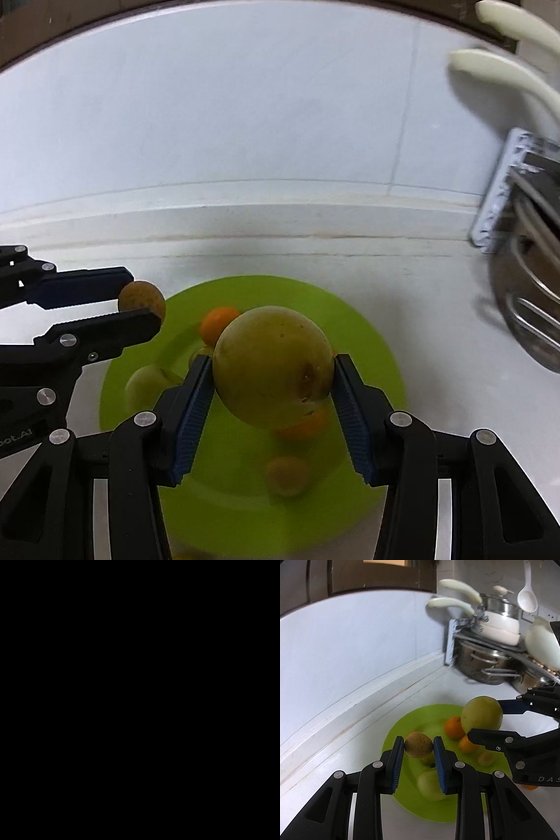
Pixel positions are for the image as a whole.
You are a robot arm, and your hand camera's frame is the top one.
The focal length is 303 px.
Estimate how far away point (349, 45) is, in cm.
19.6
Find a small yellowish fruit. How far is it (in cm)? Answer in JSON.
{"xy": [288, 475], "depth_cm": 15.0}
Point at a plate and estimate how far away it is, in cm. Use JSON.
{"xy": [366, 335], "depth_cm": 22.5}
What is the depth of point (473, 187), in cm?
29.4
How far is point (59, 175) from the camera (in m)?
0.28
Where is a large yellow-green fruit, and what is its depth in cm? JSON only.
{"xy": [274, 364], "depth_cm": 9.5}
